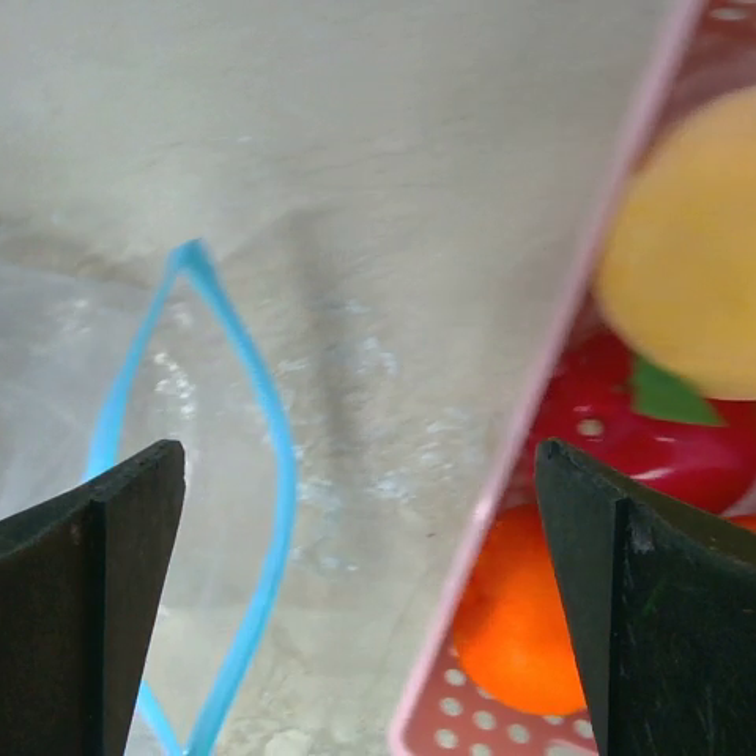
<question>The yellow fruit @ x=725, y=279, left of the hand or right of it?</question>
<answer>Right</answer>
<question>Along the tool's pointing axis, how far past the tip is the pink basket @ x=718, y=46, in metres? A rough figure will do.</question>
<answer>~0.14 metres</answer>
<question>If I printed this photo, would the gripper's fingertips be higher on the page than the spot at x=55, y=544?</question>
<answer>Yes</answer>
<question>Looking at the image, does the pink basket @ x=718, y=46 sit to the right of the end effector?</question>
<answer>Yes</answer>
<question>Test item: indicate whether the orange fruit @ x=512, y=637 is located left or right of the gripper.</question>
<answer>Right</answer>
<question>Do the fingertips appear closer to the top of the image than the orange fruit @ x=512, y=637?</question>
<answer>Yes</answer>
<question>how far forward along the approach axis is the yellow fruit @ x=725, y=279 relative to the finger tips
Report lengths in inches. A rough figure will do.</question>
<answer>~1 inch</answer>
